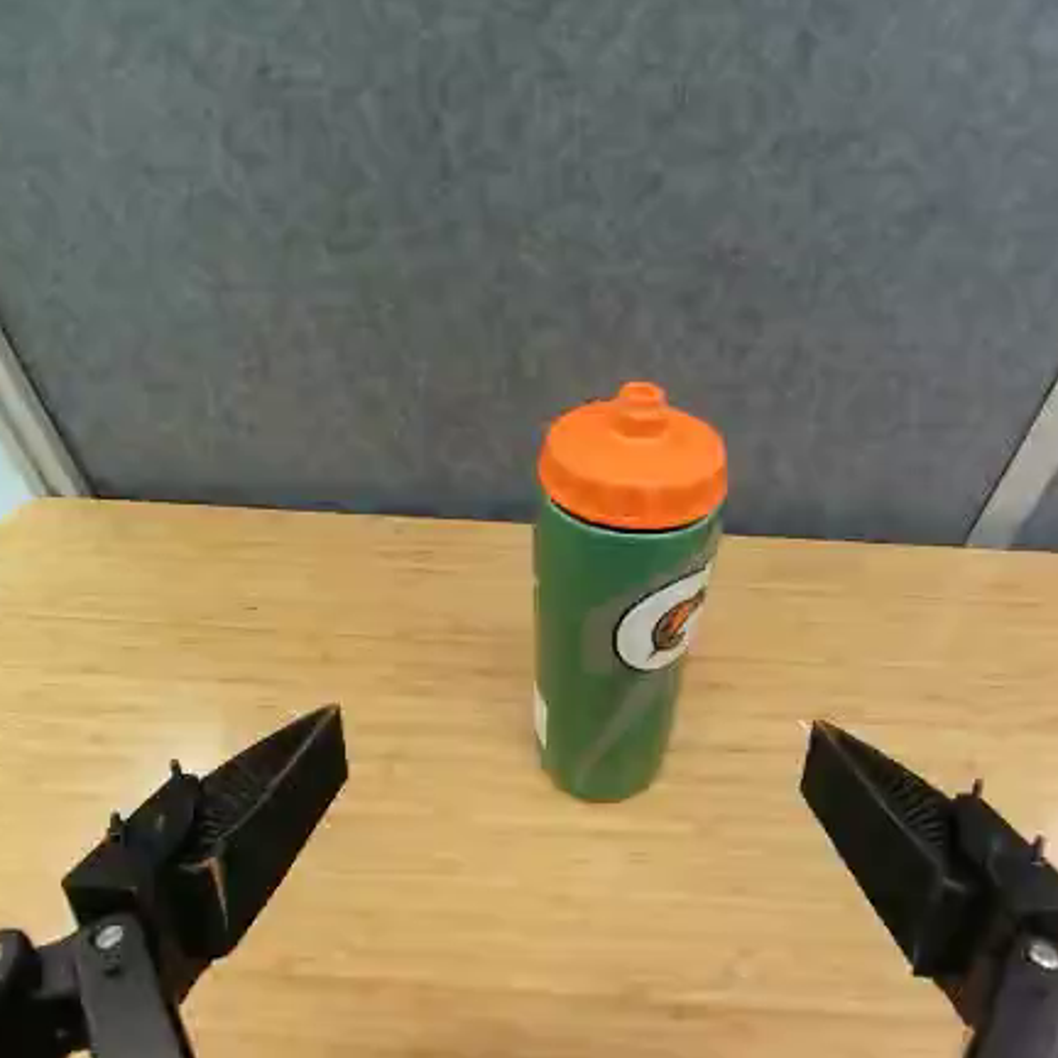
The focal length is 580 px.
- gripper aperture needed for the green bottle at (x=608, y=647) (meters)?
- Roughly 0.069 meters.
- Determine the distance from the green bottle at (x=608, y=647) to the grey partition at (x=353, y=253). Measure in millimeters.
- Roughly 352 millimeters.
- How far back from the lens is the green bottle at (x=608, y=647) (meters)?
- Roughly 0.234 meters.
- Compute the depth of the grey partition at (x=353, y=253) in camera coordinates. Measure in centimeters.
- Roughly 40.3 centimeters.
